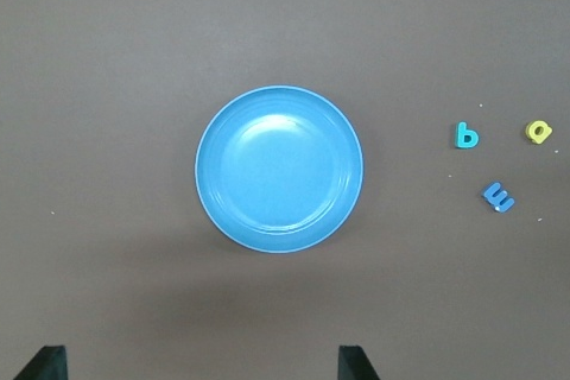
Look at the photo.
Give your best guess for how wide the blue plate is. Roughly is fine.

20 cm

Quick one: depth of the blue plate? Roughly is fine.

56 cm

